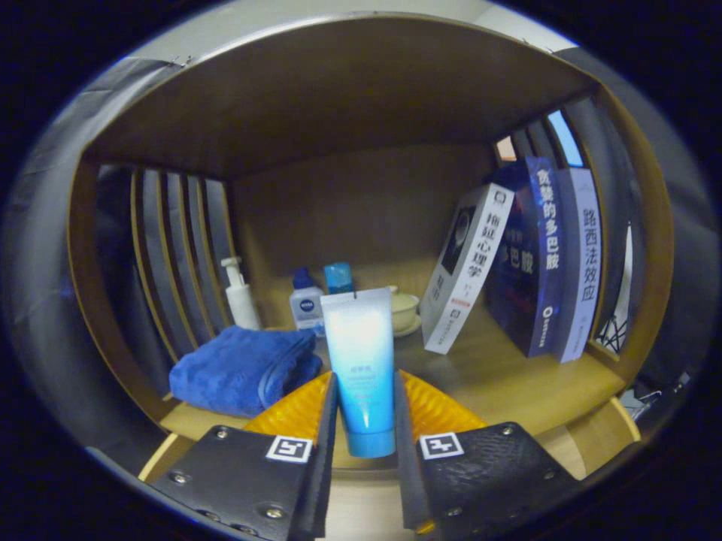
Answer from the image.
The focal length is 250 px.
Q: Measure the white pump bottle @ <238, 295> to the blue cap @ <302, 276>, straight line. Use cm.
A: 11.4 cm
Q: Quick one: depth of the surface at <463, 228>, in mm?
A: 320 mm
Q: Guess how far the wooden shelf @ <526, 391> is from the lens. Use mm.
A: 183 mm
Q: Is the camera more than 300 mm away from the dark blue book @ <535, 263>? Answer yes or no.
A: no
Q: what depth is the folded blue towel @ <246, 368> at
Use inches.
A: 8.5 in
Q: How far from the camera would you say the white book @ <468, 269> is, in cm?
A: 26.8 cm
